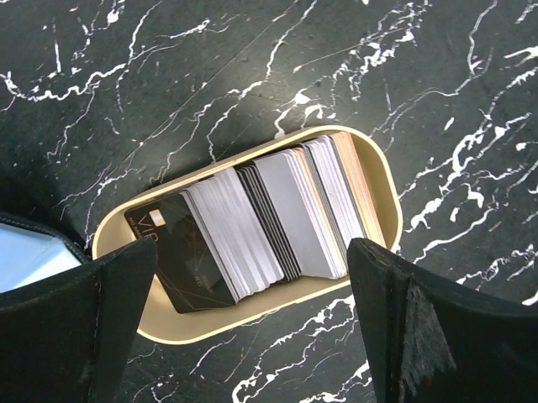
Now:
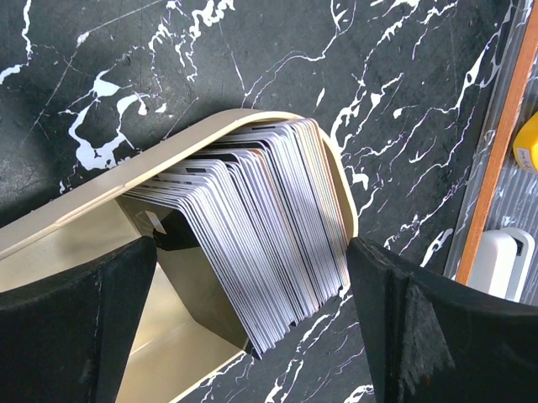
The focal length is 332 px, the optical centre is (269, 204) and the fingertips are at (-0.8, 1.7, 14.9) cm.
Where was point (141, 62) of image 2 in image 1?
[326, 85]
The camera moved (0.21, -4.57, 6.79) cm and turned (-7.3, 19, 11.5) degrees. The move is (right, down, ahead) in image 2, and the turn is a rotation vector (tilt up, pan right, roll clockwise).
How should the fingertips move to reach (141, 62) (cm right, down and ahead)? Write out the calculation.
Same point in image 1: (326, 85)
Lens distortion: small
With the camera's turn undone = (326, 85) rotated by (7.3, -19, -11.5) degrees = (184, 35)
Parallax in x = 184 - 141 = 43 px
Pixels from centre = 184 - 269 = -85 px
Depth = (focal length × move right - pixels from centre × move ahead) / parallax = (332 × 0.21 - (-85) × 6.79) / 43 = (69.72 - (-577.15)) / 43 = 646.87 / 43 = 15.0 cm
Right of the camera = (x - centre x) × depth / focal length = (141 - 269) × 15.0 / 332 = -5.8 cm
Down from the camera = (y - centre y) × depth / focal length = (62 - 204) × 15.0 / 332 = -6.4 cm
From the fingertips = (right, down, depth) - fingertips = (-5.8, -6.4, 15.0) - (-0.8, 1.7, 14.9) = (-5.0, -8.1, 0.1) cm
Between the fingers? no
